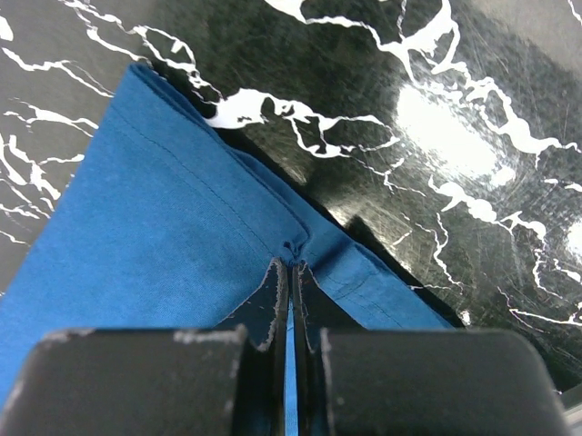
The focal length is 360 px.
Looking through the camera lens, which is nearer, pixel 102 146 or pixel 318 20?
pixel 318 20

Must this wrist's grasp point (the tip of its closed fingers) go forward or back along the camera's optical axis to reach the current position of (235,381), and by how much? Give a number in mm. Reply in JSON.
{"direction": "back", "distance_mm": 116}

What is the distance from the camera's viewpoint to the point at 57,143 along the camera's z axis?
6.88 inches

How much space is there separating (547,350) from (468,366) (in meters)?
0.205

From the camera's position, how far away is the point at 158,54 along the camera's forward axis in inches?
5.77

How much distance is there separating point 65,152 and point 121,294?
0.085 metres

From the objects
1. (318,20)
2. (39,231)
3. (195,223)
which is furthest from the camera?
(39,231)

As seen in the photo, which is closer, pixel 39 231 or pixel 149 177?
pixel 149 177

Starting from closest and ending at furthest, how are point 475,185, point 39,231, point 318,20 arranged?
point 318,20 → point 475,185 → point 39,231

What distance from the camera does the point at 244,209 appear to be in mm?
169

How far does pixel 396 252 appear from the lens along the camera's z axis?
0.570ft

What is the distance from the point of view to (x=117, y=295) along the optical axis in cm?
21.0

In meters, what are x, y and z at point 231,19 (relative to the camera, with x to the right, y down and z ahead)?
(-0.024, -0.078, 0.136)

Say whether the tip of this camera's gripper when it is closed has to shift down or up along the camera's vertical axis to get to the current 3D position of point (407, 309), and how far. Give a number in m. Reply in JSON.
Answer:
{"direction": "down", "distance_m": 0.025}

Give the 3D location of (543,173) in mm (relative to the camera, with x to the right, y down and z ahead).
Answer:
(103, -20, 145)

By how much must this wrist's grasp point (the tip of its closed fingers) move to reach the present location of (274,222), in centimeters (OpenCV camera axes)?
(-0.8, -1.9, 2.0)

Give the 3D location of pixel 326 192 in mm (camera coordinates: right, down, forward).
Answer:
(14, -14, 164)

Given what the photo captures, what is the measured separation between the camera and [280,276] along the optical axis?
0.122 meters

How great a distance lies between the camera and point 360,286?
173 mm

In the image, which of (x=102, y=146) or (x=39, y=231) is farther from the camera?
(x=39, y=231)

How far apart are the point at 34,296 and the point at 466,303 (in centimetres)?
25.5

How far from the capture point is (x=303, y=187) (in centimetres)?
16.5

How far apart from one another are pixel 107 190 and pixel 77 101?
0.141 ft

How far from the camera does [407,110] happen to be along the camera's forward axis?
0.142 m

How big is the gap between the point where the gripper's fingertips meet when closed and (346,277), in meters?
0.035

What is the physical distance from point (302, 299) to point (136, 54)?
0.124 metres
